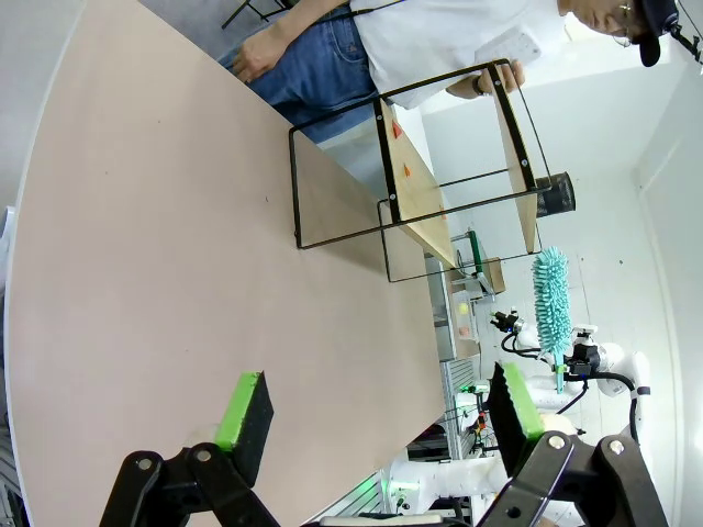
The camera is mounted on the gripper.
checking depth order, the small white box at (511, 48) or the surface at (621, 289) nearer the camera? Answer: the small white box at (511, 48)
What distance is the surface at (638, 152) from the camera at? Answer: about 235.0 centimeters
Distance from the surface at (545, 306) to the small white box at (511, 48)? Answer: about 60.9 centimeters
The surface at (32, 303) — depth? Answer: about 21.4 centimeters
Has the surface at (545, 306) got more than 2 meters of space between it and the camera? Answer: no
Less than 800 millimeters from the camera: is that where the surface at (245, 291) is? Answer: yes
